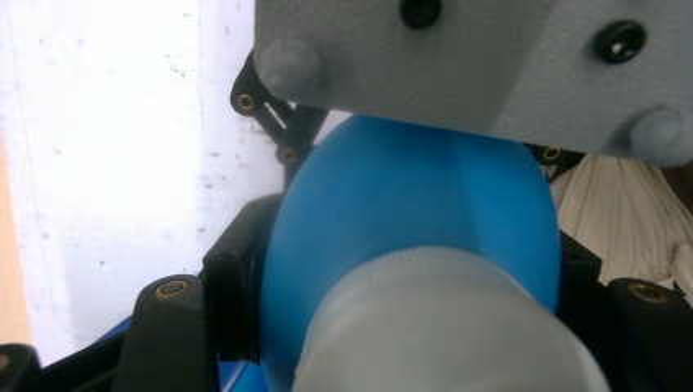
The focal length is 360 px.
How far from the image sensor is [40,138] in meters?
0.35

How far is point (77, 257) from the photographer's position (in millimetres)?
373

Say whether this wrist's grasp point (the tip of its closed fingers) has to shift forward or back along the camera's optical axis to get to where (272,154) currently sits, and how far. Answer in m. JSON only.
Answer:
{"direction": "forward", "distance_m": 0.224}

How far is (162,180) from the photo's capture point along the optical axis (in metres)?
0.35

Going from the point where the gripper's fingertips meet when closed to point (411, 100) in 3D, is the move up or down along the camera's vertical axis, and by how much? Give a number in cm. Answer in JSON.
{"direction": "up", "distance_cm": 2.2}

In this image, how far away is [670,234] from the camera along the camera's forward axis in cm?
39.9

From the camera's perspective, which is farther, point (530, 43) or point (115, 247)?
point (115, 247)

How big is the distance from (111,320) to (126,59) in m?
0.28

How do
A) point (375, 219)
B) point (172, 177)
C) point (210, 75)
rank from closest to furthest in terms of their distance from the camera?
point (375, 219)
point (210, 75)
point (172, 177)

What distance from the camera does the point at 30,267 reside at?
37.9cm

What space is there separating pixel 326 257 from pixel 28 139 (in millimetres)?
422

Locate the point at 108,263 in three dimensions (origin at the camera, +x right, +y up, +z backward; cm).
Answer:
(-25.2, -7.1, -37.3)

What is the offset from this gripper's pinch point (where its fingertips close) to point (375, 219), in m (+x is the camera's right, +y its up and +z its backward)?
(-0.004, 0.003, 0.044)

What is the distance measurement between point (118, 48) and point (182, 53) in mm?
60

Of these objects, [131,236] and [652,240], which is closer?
[131,236]

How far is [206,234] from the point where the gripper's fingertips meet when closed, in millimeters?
290

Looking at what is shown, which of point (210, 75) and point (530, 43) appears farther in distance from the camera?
point (210, 75)

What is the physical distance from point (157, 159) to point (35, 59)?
0.14m

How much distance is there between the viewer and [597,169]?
43.1 centimetres

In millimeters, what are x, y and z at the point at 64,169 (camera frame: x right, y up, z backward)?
(-283, 28, -352)

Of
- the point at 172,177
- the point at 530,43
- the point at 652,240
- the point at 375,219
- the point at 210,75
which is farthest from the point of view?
the point at 652,240

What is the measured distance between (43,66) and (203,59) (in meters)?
0.15

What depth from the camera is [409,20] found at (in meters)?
0.05

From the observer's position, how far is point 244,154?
339 mm

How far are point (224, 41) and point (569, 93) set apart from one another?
1.071 ft

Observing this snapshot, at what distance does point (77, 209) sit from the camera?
361 millimetres

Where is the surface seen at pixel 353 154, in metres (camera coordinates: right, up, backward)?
(0.001, 0.009, -0.074)
